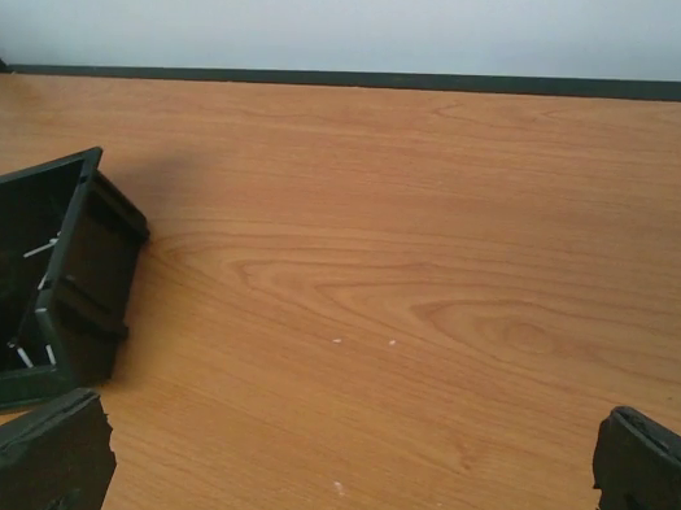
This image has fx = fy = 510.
* **the surface at [379, 144] camera distance:** 16 inches.
* **the surface at [262, 219] camera distance:** 16 inches.
* **the surface at [204, 266] camera distance:** 15 inches.
* **the surface at [46, 293] camera distance:** 12 inches.
* **the surface at [245, 336] camera distance:** 13 inches.
* **the surface at [9, 431] camera distance:** 3 inches.
